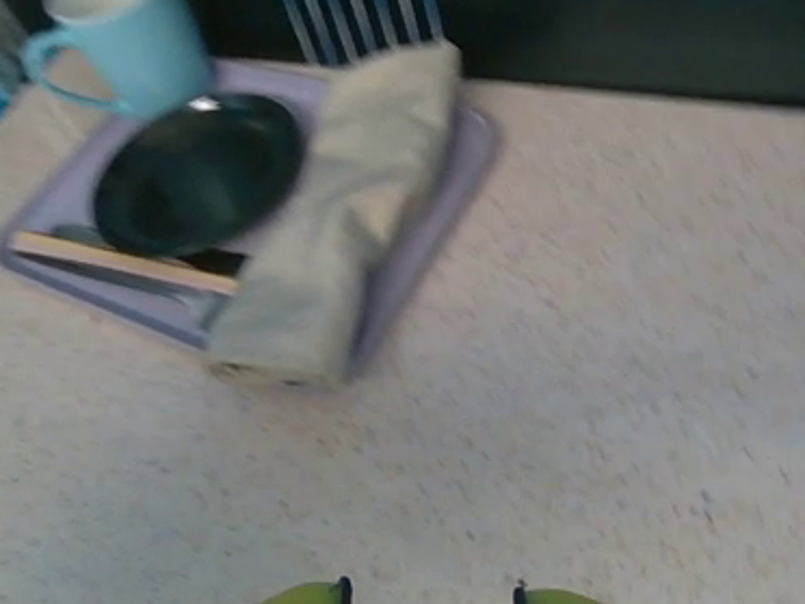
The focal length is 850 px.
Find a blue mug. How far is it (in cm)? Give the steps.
Pixel: (124, 24)
Endpoints: (28, 76), (187, 6)
Size in pixels = √((187 − 28)² + (76 − 6)²) = 174 px
Physical size ≈ 11.8 cm
Distance = focal length × physical size / size in pixels = 850 × 11.8 / 174 = 57.6 cm
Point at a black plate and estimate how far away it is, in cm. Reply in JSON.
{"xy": [198, 169], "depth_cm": 57.9}
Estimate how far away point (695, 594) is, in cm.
36.5
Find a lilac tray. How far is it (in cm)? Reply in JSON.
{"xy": [457, 169], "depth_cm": 53.1}
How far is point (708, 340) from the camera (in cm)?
43.2
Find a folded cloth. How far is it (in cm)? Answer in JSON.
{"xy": [349, 200], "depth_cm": 47.4}
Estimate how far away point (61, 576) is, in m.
0.441
